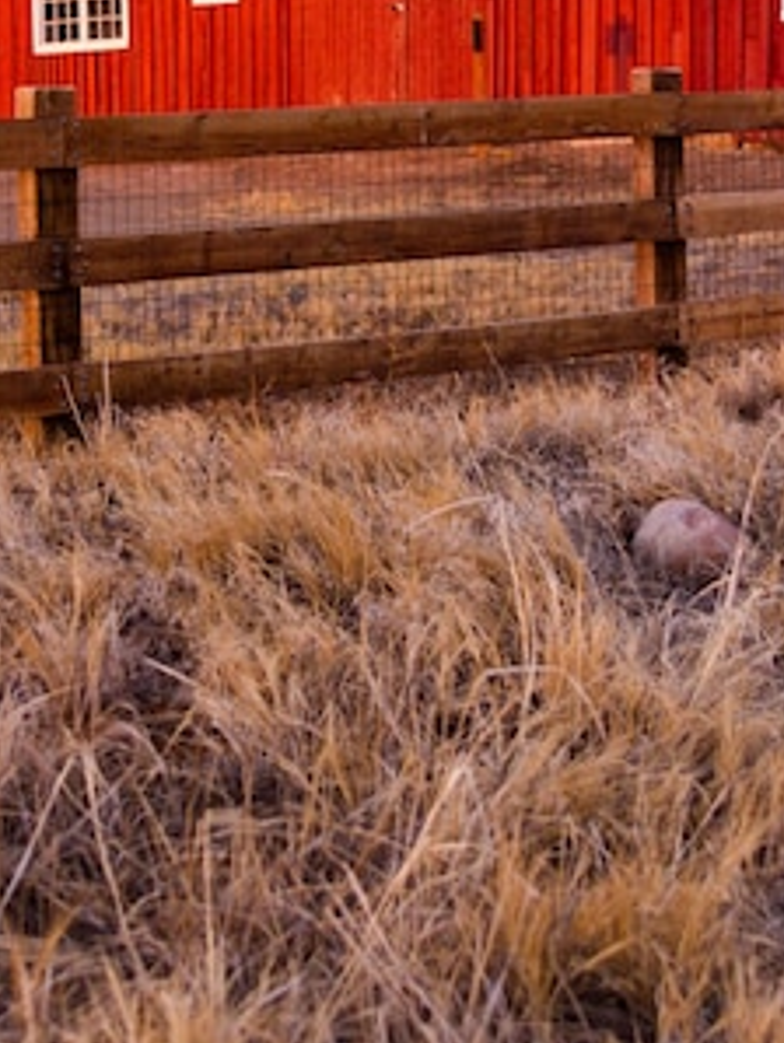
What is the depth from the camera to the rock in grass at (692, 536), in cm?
512.3
